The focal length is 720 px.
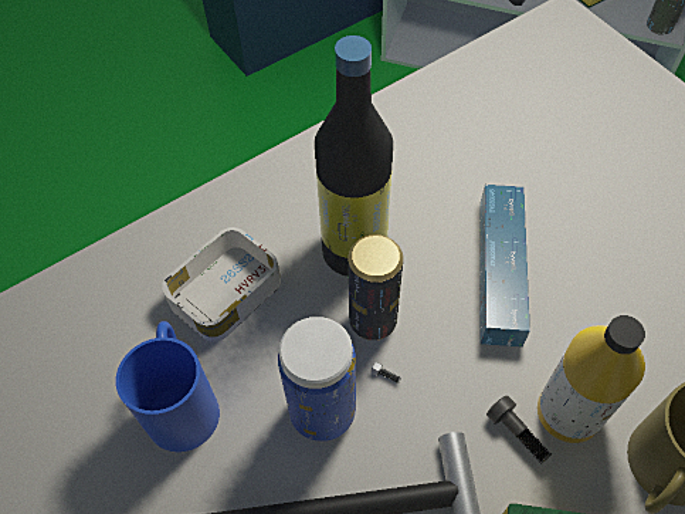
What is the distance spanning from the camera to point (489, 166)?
2.991ft

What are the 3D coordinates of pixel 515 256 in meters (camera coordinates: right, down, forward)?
(0.193, -0.001, 0.792)

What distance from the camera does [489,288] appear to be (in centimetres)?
77.0

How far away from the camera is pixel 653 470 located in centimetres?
65.8

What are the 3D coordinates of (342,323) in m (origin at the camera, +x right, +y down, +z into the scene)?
(0.000, 0.073, 0.796)

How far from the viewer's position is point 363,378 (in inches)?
29.92

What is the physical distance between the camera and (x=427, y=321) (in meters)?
0.795

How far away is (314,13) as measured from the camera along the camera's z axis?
209.4cm

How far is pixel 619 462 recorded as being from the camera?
2.313 ft

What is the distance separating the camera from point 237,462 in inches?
28.15

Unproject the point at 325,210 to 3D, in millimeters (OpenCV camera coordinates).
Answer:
(-17, -47, 743)

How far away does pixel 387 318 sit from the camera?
2.443 feet
